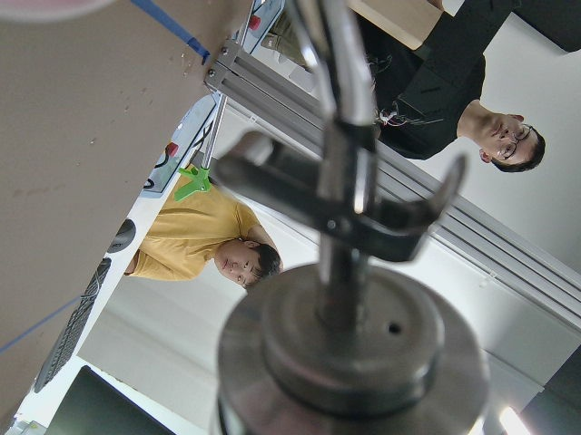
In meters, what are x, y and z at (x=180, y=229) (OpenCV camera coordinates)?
(-0.415, 0.051, 1.566)

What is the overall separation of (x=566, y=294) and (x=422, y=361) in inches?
22.82

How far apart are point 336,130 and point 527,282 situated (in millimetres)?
573

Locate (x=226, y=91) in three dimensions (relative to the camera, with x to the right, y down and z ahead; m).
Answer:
(-0.085, -0.164, 0.551)

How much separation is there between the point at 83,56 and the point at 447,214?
466mm

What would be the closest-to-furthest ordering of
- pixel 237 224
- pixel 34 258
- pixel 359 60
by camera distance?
pixel 359 60, pixel 34 258, pixel 237 224

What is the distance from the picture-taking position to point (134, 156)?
1.647 ft

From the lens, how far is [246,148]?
15.5 cm

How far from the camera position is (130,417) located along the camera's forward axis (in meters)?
0.799

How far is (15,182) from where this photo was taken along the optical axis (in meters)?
0.305

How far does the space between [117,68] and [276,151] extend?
0.827ft

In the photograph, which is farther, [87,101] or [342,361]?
[87,101]

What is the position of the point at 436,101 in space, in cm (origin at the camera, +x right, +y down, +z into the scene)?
(40.0, -31.9, 116.2)

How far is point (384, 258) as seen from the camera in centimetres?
14.4

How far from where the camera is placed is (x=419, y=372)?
14.6 cm

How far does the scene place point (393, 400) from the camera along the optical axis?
14.3cm

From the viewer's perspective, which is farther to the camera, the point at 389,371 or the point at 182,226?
the point at 182,226

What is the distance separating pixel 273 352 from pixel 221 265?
1556 millimetres

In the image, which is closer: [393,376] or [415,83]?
[393,376]

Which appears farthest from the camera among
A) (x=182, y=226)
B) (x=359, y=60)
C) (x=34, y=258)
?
(x=182, y=226)

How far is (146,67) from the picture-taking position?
394 millimetres

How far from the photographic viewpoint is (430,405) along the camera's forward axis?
0.145 meters

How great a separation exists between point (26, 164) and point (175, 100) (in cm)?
24.2
